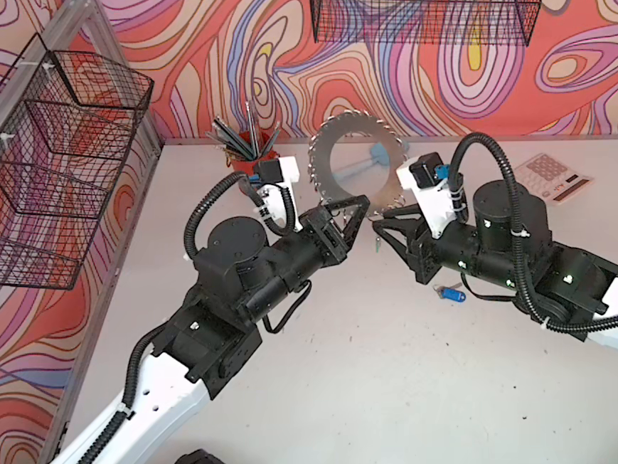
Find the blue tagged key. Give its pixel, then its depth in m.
(444, 292), 0.979 m
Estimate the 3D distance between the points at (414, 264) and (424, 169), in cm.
12.6
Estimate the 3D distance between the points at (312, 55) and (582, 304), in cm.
81.3
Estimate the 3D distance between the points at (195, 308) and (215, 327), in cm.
3.4
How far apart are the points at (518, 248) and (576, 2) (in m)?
0.72
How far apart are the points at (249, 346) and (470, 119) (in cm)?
85.9
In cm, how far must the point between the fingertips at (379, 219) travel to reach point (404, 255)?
6.5
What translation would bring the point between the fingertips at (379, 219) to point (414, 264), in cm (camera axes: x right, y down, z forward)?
4.3, 5.1, -5.7
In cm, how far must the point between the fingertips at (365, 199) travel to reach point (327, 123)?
10.9
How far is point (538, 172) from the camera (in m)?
1.16
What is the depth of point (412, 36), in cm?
109.8
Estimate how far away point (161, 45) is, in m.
1.08
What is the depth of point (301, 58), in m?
1.12
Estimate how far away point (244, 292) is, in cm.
52.5
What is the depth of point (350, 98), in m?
1.20
